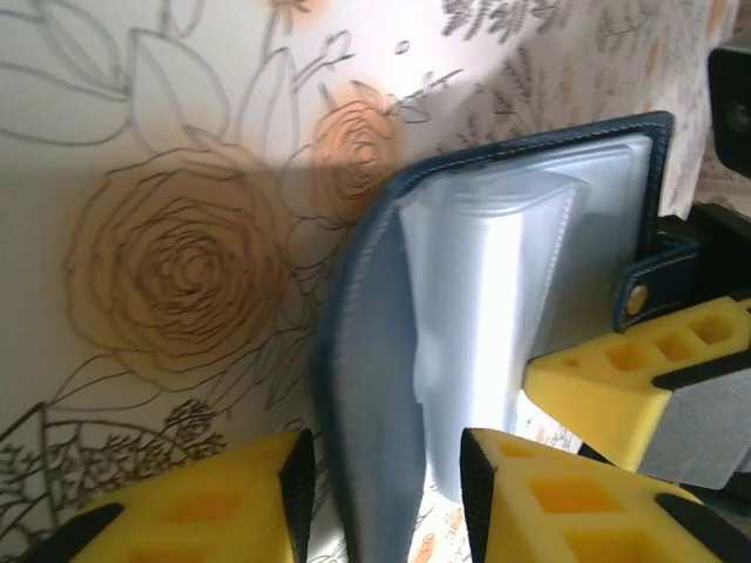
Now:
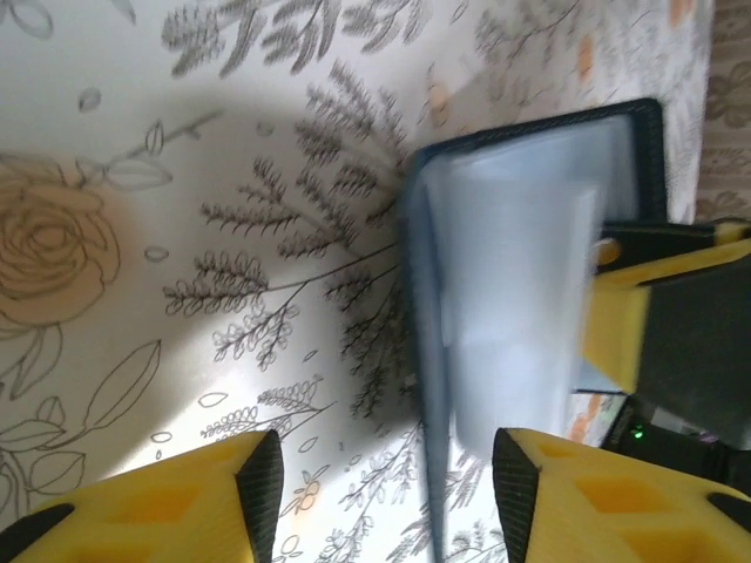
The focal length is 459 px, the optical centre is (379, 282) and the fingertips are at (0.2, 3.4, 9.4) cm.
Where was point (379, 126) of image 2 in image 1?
[534, 97]
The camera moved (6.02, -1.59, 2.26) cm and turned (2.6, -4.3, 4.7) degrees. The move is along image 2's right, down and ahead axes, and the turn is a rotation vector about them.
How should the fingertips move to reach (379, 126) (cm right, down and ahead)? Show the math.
Match in image 1: (534, 97)
Lens distortion: small
With the camera's turn undone = (534, 97) rotated by (-2.6, 4.3, -4.7) degrees = (555, 103)
Shift in x = 555 - 379 = 176 px
Pixels from centre = 555 - 379 = 176 px
Depth = (focal length * move right - pixels from centre * move ahead) / shift = (459 * 6.02 - 176 * 2.26) / 176 = (2763.18 - 397.76) / 176 = 2365.42 / 176 = 13.4 cm
Right of the camera = (x - centre x) * depth / focal length = (379 - 379) * 13.4 / 459 = 0.0 cm
Down from the camera = (y - centre y) * depth / focal length = (126 - 282) * 13.4 / 459 = -4.6 cm
From the fingertips = (right, down, depth) - fingertips = (0.0, -4.6, 13.4) - (0.2, 3.4, 9.4) = (-0.2, -8.0, 4.0) cm
Would closing now pinch that exact spot? no
